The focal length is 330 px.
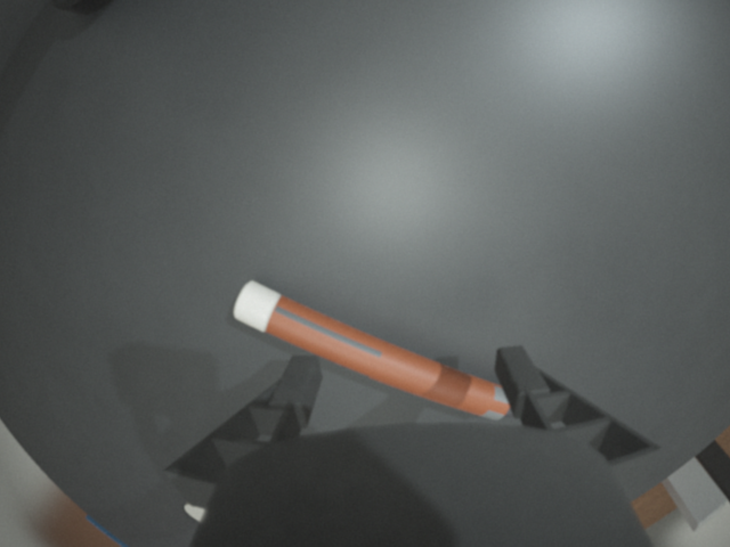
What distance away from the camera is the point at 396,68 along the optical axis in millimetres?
101

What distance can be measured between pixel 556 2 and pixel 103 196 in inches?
8.78

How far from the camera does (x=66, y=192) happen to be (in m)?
0.127

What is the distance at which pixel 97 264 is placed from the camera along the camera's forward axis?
0.140m

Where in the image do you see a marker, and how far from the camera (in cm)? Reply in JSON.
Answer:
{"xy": [367, 353], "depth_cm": 12.4}

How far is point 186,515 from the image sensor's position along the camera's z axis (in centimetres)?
23.0

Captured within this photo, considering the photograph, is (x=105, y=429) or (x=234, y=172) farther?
(x=105, y=429)

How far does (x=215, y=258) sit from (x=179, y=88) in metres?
0.076

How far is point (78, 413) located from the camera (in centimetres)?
19.4

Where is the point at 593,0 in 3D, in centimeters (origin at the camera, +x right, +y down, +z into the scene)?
(9.2, -11.8, 7.9)

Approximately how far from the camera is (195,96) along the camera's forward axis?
0.109 meters

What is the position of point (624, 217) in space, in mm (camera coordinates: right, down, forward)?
(113, -26, 110)

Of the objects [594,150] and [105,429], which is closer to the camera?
[594,150]

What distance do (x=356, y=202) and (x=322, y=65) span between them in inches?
2.13

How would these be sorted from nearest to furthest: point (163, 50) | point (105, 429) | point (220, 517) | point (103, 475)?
point (220, 517) → point (163, 50) → point (105, 429) → point (103, 475)

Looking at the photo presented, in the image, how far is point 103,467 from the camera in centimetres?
22.4

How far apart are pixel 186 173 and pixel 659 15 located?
0.232 m

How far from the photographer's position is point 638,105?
92 millimetres
